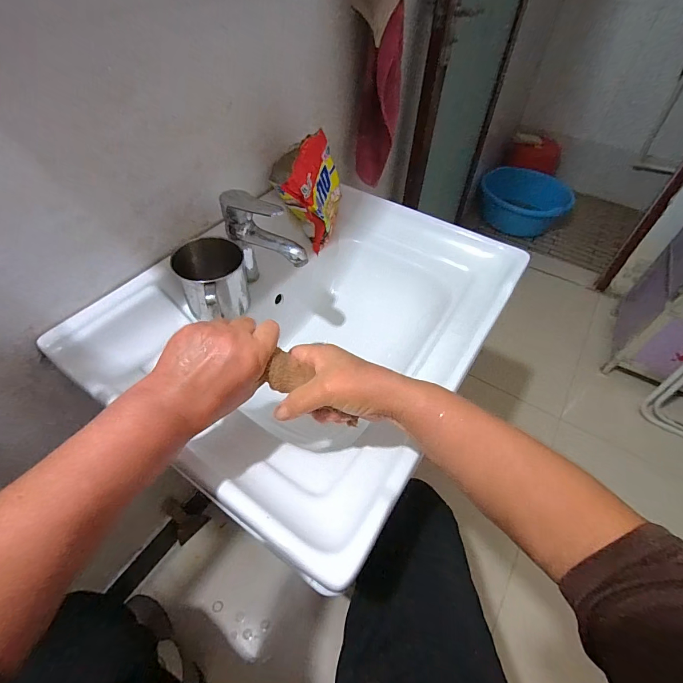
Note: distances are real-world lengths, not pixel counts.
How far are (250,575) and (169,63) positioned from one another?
110.1cm

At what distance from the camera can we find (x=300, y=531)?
0.377 meters

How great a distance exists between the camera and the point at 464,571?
54.7cm

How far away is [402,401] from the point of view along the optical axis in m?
0.351

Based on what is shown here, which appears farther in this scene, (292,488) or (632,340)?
(632,340)

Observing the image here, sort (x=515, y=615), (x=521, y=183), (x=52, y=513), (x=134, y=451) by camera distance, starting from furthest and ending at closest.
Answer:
(x=521, y=183) > (x=515, y=615) > (x=134, y=451) > (x=52, y=513)

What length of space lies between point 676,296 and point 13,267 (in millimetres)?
1592

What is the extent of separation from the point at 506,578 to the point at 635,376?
861 mm

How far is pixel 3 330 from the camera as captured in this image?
441 mm

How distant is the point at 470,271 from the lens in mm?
660

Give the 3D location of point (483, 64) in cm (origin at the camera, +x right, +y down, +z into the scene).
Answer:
(54.5, -106.1, 140.9)

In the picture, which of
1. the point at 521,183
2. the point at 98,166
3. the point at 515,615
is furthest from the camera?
the point at 521,183

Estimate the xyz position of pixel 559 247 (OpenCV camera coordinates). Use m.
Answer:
(1.147, -0.491, 1.930)

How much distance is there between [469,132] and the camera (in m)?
1.558

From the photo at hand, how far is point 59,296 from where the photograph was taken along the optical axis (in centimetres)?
47.8

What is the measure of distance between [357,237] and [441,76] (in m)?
0.552

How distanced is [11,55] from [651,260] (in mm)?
1935

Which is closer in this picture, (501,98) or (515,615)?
(515,615)

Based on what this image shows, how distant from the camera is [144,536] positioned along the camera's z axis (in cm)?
89.2

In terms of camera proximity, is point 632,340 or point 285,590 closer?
point 285,590

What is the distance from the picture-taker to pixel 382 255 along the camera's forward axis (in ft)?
2.393

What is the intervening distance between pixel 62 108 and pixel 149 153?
108 mm

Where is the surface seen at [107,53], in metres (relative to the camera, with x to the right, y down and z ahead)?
(-0.263, -0.324, 0.414)
